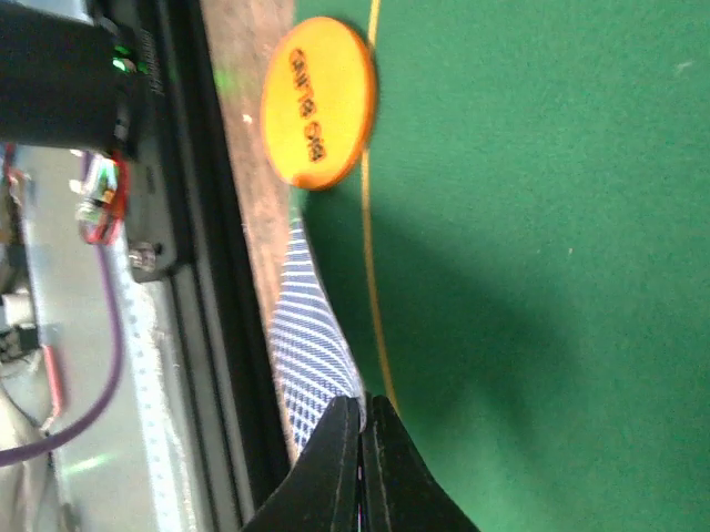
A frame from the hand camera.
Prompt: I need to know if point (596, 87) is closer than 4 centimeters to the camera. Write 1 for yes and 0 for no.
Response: 0

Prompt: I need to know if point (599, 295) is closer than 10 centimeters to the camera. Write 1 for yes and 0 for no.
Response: 1

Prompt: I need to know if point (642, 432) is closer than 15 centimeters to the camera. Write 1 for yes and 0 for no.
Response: 1

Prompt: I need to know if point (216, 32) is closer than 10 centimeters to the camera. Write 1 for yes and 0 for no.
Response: 0

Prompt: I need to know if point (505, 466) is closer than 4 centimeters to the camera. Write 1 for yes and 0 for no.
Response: 0

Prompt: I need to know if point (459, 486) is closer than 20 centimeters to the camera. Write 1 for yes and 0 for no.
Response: 1

